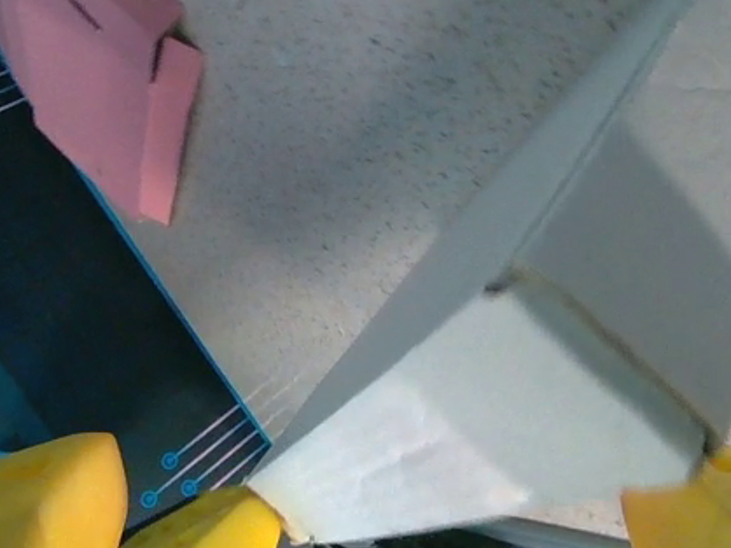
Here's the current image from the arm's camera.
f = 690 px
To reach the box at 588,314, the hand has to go right.
